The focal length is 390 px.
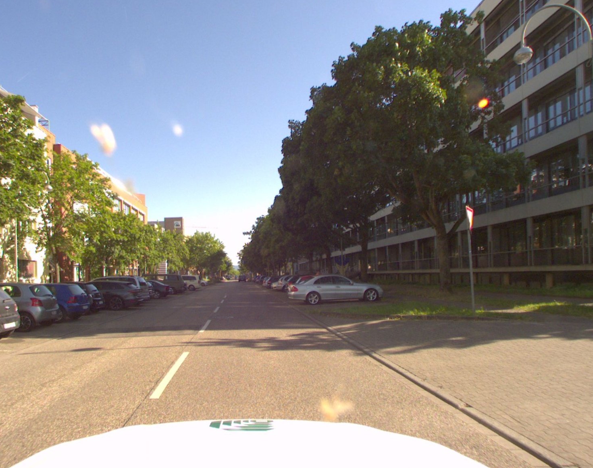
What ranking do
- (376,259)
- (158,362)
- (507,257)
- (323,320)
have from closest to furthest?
(158,362), (323,320), (507,257), (376,259)

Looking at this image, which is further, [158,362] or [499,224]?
[499,224]

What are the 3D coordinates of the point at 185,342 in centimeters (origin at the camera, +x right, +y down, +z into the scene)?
(-258, 247, 850)

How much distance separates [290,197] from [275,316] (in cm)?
1434

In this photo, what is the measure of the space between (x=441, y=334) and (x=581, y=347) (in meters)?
2.39

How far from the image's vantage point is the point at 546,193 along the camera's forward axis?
26.8 metres

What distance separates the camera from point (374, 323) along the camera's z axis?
37.1ft

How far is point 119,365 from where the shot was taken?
20.4 ft

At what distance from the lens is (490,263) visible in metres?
29.6

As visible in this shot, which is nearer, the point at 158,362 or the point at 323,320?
the point at 158,362

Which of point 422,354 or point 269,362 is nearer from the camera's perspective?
point 269,362

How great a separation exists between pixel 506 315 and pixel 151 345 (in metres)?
8.90

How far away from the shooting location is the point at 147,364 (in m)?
6.38

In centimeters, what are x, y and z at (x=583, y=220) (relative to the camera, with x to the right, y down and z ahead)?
(1413, -53, 2240)

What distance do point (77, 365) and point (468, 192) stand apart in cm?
1947

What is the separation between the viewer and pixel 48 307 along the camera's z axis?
1125 cm

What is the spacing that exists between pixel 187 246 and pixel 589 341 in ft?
241

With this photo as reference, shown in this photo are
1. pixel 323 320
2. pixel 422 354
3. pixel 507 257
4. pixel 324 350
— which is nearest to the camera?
pixel 422 354

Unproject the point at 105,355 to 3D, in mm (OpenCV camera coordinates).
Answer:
(-3767, 2355, 7022)

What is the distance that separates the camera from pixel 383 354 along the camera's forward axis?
7.48 metres

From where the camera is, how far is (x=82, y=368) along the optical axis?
606cm

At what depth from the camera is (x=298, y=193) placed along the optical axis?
26282 millimetres

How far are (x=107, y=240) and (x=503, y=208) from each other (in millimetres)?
30642
